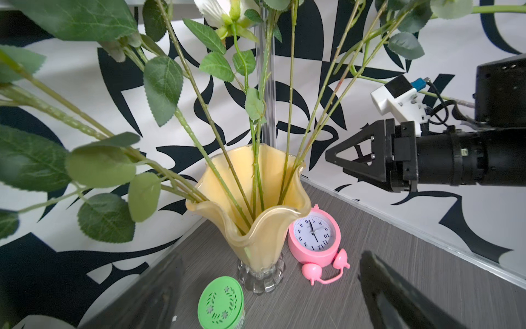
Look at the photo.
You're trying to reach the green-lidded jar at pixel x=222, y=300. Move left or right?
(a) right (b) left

(b) left

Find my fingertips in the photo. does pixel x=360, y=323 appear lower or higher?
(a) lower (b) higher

(a) lower

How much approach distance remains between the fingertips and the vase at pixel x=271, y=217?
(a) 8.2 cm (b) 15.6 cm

(a) 8.2 cm

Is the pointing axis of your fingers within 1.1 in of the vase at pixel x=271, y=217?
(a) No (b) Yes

(a) No

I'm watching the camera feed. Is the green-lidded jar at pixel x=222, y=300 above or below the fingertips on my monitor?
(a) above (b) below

(b) below

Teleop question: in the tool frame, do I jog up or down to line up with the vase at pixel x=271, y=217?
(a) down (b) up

(a) down

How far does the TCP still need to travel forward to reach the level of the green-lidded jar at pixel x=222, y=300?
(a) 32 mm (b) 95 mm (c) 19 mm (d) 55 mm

(b) 95 mm

